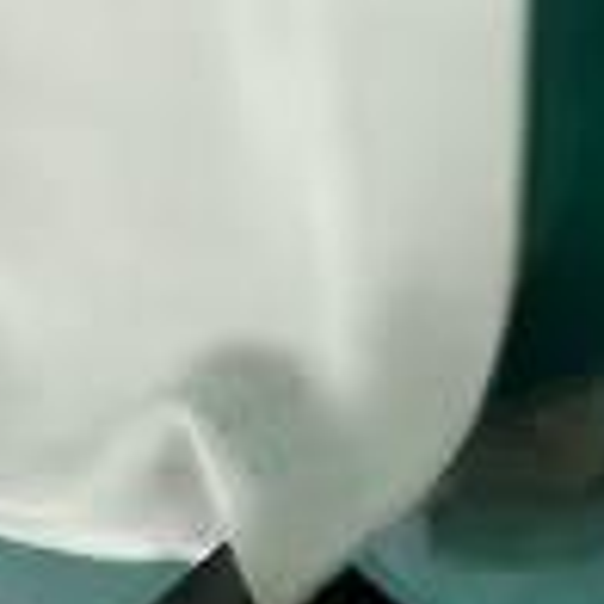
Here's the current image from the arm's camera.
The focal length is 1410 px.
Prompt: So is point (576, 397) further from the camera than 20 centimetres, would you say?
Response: No

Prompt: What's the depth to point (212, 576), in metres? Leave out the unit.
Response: 0.150

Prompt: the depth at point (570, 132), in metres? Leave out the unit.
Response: 0.116

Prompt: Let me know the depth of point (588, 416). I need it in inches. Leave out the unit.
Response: 5.5

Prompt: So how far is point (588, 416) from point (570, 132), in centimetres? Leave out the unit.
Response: 3.5

